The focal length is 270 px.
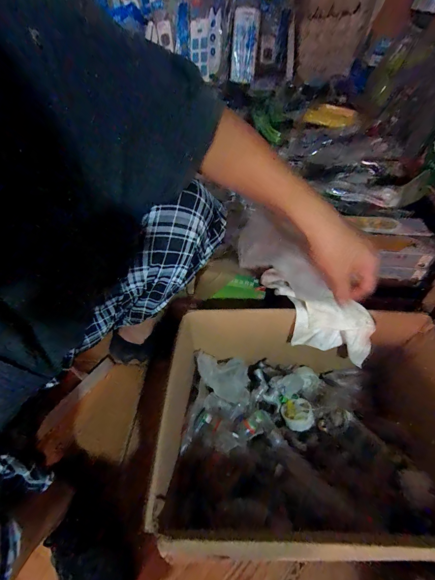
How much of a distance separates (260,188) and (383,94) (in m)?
0.693

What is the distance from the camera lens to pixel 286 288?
1.592 ft

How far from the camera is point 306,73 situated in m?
1.073

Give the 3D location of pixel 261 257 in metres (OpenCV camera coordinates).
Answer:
(0.060, -0.043, 0.364)

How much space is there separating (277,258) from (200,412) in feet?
1.076

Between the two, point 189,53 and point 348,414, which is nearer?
point 348,414

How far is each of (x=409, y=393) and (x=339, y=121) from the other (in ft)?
2.434

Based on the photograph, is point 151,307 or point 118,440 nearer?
point 151,307

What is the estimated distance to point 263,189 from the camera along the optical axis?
1.066ft

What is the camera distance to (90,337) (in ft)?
1.486

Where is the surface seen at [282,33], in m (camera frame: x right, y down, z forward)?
(0.258, -1.019, 1.102)

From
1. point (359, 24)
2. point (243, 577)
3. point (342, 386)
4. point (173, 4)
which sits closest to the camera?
point (243, 577)

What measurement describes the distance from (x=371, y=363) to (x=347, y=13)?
4.134 feet

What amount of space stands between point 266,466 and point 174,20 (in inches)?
62.89

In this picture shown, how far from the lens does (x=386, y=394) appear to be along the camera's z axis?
1.671 feet

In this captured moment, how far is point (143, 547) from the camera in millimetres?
461

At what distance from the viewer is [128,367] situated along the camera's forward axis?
2.194ft

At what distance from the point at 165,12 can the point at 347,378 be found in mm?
1529

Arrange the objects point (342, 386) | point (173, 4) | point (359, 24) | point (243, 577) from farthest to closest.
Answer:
point (173, 4) > point (359, 24) > point (342, 386) > point (243, 577)

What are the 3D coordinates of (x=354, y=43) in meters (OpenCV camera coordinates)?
(0.490, -0.874, 0.980)

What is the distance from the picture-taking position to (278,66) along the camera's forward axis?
1152 millimetres

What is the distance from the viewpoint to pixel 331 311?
43.9 cm
